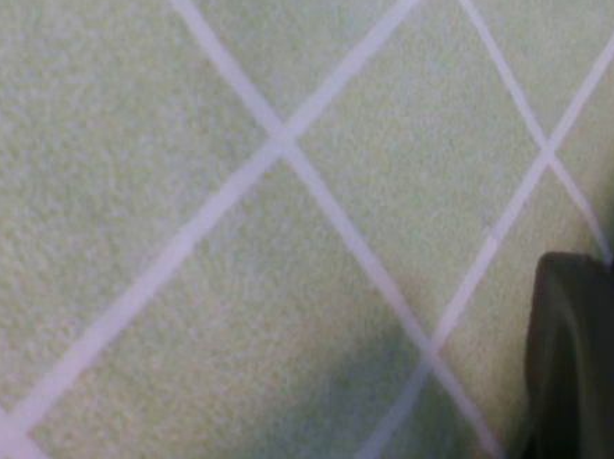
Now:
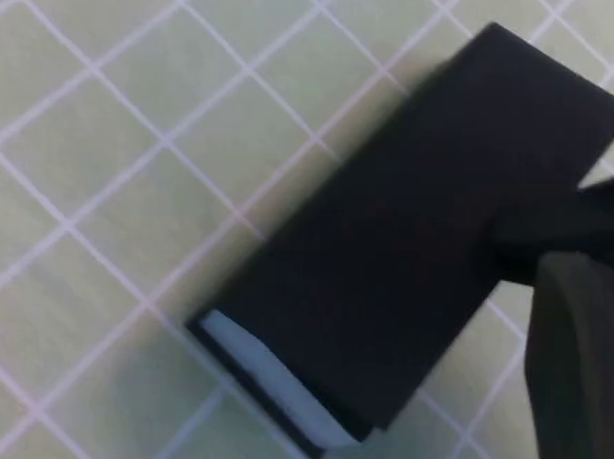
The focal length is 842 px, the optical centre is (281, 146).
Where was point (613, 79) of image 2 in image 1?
out of view
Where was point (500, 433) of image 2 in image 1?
out of view
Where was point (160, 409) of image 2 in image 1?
out of view
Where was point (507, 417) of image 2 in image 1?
out of view
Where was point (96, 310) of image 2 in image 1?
out of view
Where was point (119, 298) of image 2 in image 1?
out of view
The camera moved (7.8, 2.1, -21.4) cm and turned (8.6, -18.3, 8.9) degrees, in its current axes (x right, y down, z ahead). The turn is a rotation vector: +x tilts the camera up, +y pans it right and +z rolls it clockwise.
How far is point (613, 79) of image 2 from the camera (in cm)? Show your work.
Match in image 1: out of view, so can't triangulate
Depth by eye: about 40.2 cm
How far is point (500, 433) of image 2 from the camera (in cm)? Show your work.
Match in image 1: out of view, so can't triangulate
Depth by eye: about 31.9 cm
